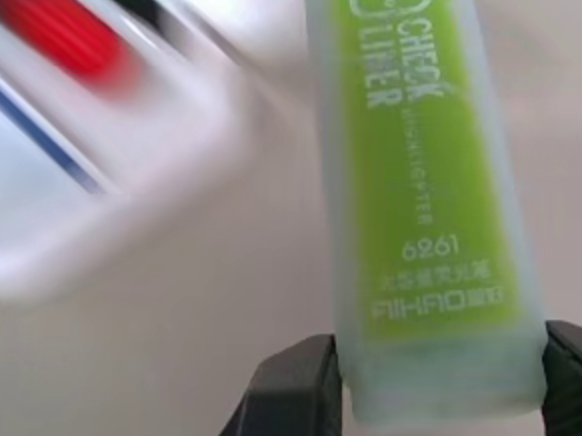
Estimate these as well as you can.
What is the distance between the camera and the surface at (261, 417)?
0.072 m
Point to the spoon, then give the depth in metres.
I can't see the spoon here.
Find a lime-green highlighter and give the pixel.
(415, 129)
